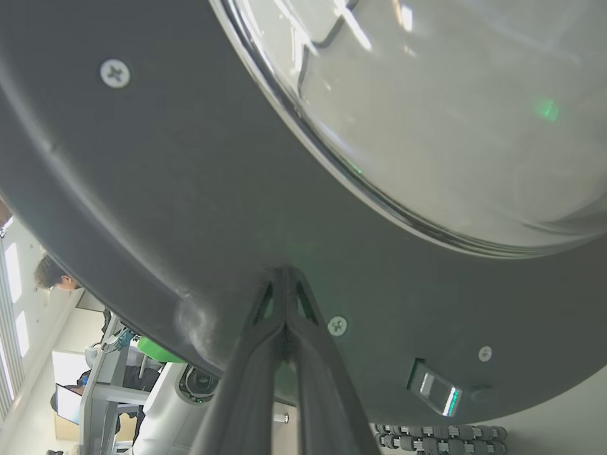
- depth of the point at 368,304
Use cm.
- 12 cm.
- I'd like the distance from the camera to the point at 120,210. Use cm.
- 9 cm.
- Which object lies further away from the lens, the point at 377,291 or the point at 116,267?
- The point at 377,291.
- Tell me whether the point at 346,251 is closer to the camera than the point at 170,151. Reply YES or NO.
- NO.
